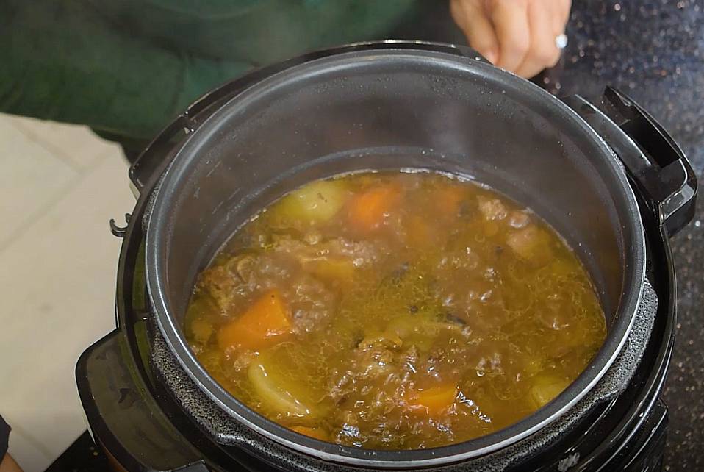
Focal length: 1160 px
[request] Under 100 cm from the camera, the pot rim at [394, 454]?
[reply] yes
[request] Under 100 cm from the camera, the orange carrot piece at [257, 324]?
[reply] yes
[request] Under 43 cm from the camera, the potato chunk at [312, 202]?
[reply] no
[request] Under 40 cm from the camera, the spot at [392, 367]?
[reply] no
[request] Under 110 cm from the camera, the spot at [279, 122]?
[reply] yes
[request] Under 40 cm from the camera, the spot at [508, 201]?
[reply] no
